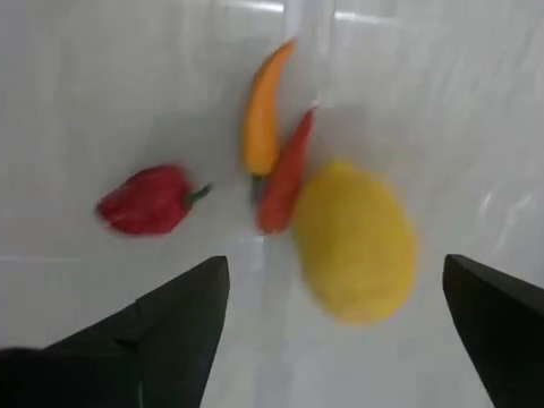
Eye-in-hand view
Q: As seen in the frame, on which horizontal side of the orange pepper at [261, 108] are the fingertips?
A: right
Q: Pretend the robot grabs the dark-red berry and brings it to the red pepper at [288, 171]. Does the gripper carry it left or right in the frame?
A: right
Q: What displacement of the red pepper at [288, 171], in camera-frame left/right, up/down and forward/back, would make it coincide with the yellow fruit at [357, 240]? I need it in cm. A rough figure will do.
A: right 3 centimetres / down 3 centimetres / back 2 centimetres
